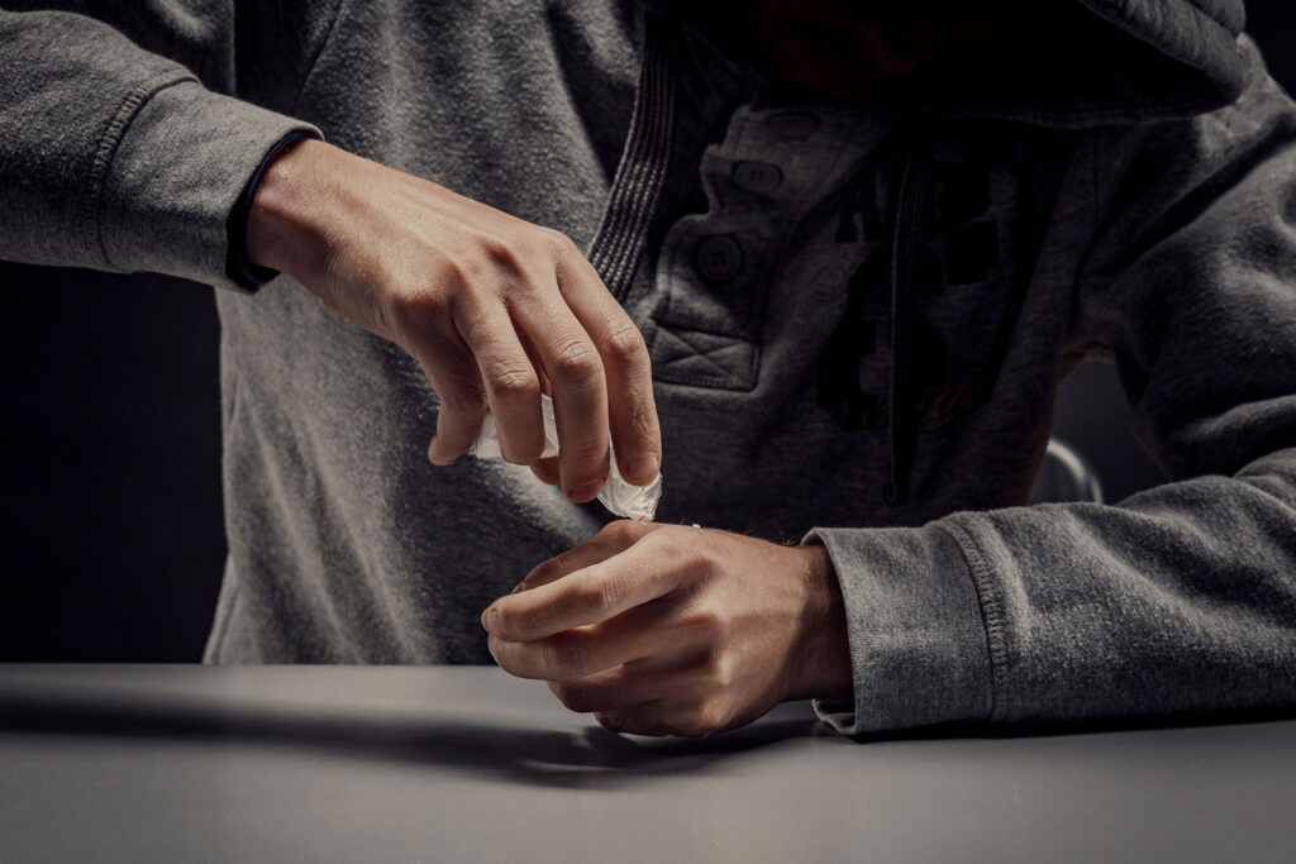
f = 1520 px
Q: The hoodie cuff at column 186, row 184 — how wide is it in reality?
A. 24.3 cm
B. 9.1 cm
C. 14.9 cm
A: B
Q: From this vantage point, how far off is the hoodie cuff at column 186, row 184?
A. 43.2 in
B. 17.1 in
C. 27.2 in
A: C
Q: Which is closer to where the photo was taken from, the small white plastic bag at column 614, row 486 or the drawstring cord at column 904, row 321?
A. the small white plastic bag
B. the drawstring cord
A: A
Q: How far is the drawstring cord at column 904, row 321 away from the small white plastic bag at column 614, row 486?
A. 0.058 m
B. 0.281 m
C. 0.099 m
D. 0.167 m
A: B
